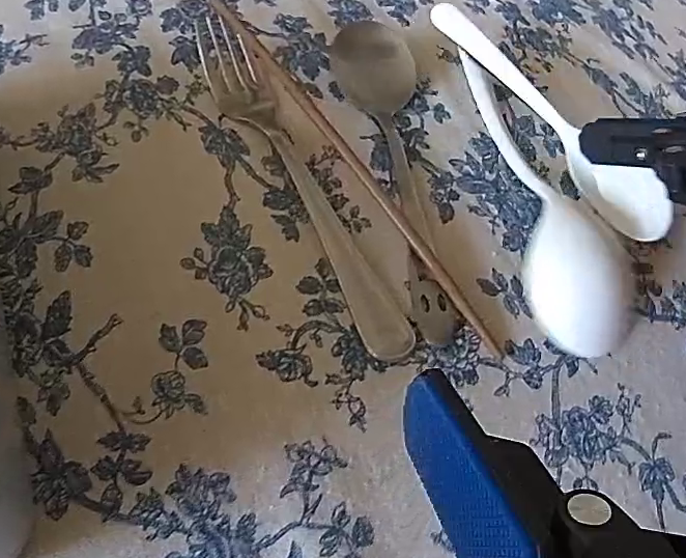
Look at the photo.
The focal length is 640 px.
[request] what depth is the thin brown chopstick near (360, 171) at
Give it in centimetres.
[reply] Close to 25.0 centimeters.
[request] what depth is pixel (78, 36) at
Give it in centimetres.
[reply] Close to 28.3 centimeters.
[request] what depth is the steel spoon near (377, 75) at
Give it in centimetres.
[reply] Close to 29.3 centimeters.
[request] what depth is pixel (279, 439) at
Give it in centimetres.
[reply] Close to 20.4 centimeters.
